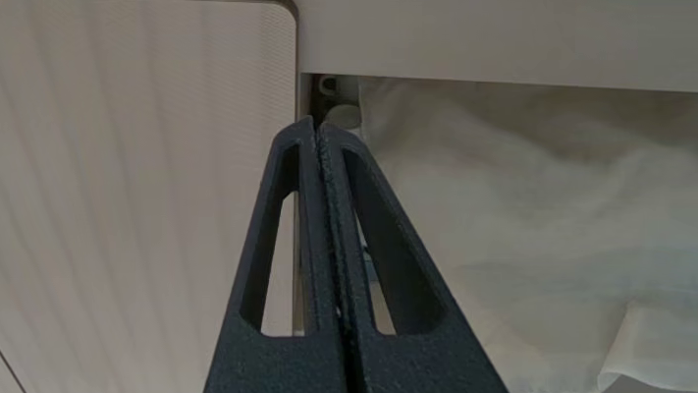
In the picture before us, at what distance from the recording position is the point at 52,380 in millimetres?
891

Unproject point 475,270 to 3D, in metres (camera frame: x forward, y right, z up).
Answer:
(0.787, 0.145, -0.086)

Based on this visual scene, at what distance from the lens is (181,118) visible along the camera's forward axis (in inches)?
20.75

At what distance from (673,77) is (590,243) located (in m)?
0.31

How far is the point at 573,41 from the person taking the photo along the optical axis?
483mm

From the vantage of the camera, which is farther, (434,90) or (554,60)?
(434,90)

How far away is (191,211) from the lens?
2.008 feet

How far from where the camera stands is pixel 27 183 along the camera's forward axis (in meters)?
0.59

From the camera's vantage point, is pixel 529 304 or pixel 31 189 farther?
pixel 529 304

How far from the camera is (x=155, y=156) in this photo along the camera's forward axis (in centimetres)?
56.0

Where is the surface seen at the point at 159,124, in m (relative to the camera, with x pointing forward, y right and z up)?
(0.533, -0.163, 0.062)

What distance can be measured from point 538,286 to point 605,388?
0.14m

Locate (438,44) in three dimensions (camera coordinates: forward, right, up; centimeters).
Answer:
(48.8, 6.5, 11.4)

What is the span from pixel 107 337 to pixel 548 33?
0.62 metres

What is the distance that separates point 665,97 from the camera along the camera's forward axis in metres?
0.79

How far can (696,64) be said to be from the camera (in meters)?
0.50

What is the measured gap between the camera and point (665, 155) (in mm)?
743

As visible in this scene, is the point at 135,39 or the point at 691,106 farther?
the point at 691,106

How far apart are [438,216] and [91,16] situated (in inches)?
17.98

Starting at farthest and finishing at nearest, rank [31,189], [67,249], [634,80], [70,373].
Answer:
1. [70,373]
2. [67,249]
3. [31,189]
4. [634,80]

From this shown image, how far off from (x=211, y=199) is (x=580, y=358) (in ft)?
1.60

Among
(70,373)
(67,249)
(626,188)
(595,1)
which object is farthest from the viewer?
(70,373)

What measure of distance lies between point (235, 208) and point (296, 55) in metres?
0.18
